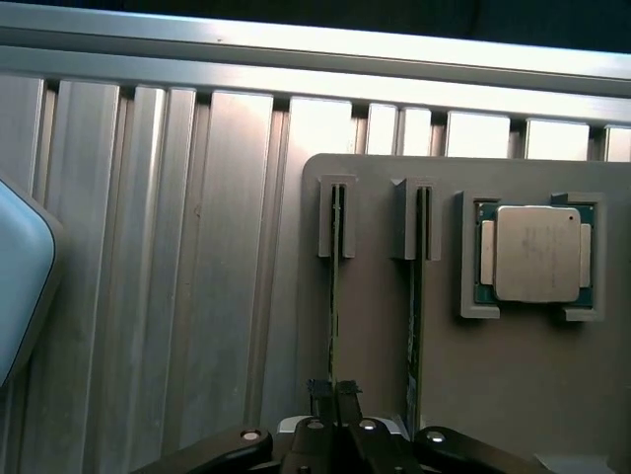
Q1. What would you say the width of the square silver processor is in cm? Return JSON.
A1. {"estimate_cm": 3.7}

